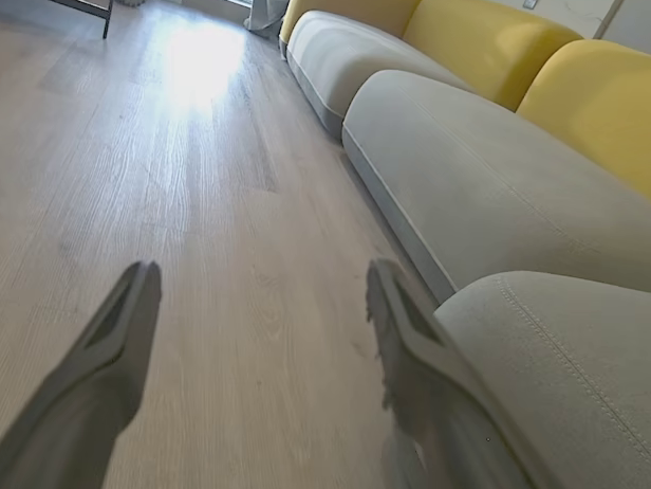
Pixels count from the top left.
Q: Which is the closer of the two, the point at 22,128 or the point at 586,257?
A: point at 586,257
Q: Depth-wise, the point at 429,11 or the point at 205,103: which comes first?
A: point at 205,103
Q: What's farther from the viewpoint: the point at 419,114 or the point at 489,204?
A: point at 419,114
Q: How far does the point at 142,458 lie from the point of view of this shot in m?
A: 0.63
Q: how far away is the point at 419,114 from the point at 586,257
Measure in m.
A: 0.66
